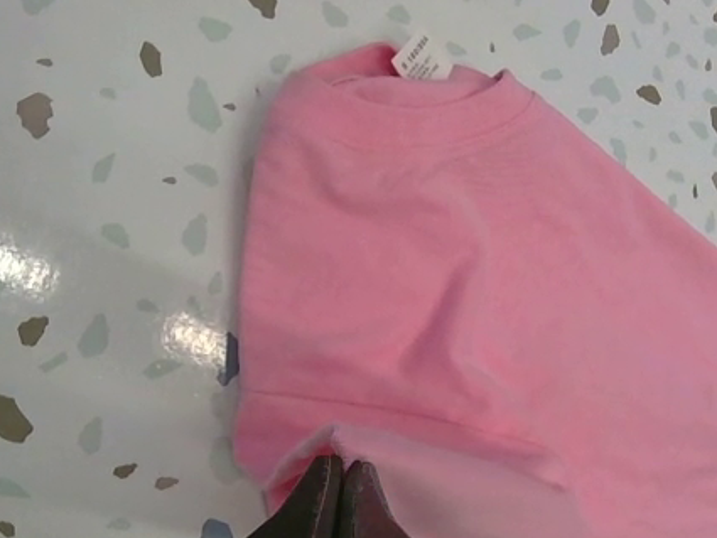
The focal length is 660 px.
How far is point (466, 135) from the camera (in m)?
0.302
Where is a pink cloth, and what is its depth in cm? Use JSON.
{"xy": [589, 408], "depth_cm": 35.2}
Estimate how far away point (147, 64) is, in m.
0.262
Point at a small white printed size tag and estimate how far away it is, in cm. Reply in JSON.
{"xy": [420, 61], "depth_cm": 30.0}
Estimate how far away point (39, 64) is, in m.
0.245
